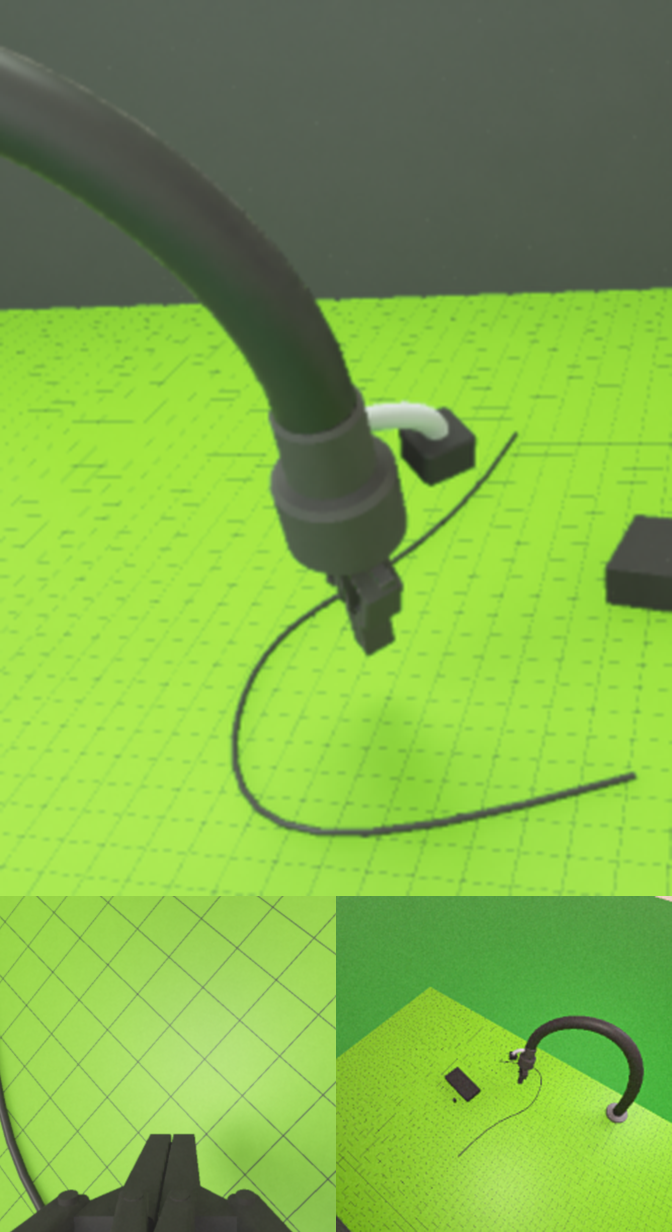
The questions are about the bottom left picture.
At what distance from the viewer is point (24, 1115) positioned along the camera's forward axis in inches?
8.47

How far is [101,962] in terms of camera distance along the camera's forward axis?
0.660 ft

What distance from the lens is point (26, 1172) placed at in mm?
209

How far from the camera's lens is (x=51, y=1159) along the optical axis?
207mm

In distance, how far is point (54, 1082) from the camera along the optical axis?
0.209m

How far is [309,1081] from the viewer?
0.520 ft

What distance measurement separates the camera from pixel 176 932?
7.30 inches

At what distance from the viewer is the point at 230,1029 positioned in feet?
0.567

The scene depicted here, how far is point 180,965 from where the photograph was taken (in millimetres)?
184
